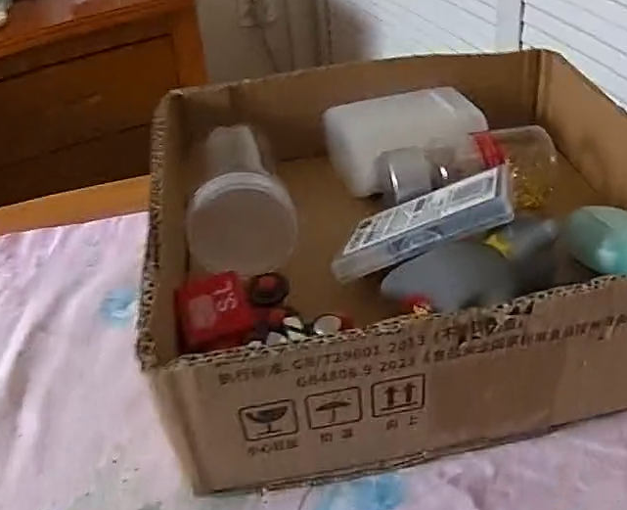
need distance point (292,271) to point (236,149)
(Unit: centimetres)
about 7.1 centimetres
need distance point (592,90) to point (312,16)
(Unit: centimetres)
about 126.0 centimetres
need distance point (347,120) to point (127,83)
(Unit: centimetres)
about 80.9 centimetres
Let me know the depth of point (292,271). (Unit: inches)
about 14.9 inches
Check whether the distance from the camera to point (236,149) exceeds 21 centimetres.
yep
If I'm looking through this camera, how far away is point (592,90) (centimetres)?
about 39.9 centimetres
